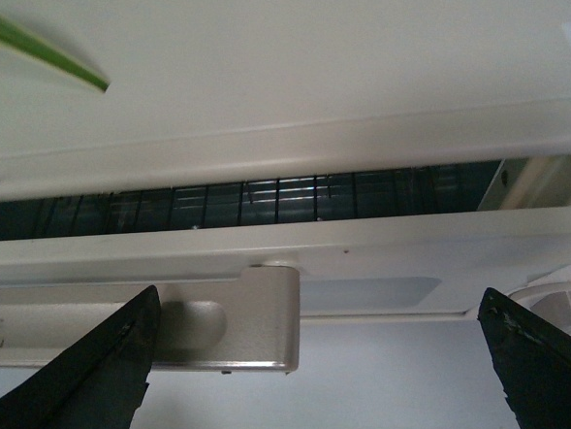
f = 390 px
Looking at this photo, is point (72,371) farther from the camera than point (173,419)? no
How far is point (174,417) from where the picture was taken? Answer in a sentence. The distance from the camera to point (174,417) is 10.1 inches.
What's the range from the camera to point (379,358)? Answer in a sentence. The z-distance from the camera to point (379,358) is 10.1 inches.
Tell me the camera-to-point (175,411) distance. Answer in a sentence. Seen from the camera, point (175,411) lies at a depth of 10.2 inches.
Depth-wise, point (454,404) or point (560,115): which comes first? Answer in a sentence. When point (454,404) and point (560,115) are compared by distance to the camera, the closer is point (560,115).
